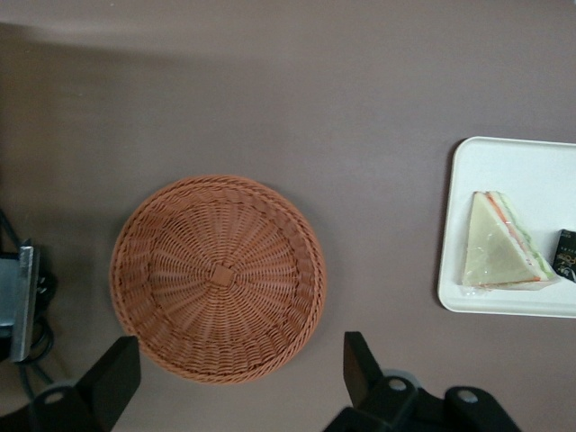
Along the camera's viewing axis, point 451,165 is 51.7 centimeters out.
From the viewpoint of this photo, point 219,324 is 52.1 centimeters away.
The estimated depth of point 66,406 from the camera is 9.6 centimeters.
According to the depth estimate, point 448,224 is 52.5 centimeters from the camera.
